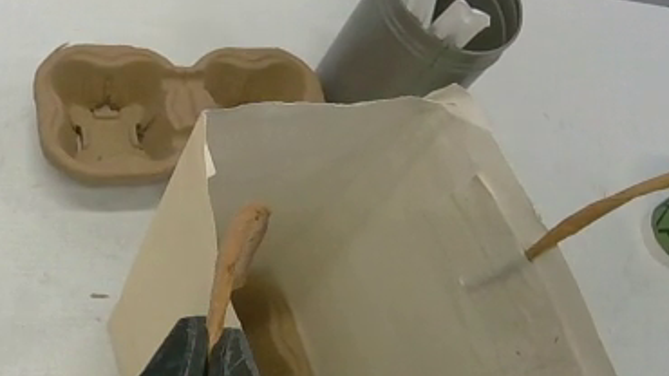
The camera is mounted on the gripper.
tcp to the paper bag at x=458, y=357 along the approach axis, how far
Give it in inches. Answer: Approximately 3.6 inches.
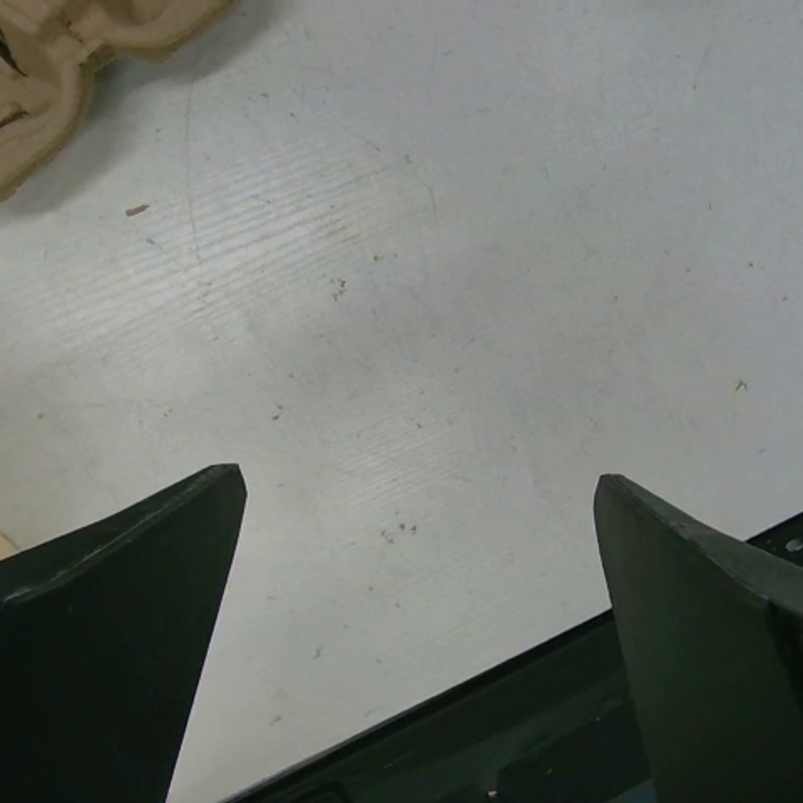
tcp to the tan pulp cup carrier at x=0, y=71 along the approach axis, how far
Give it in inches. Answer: Approximately 9.1 inches.
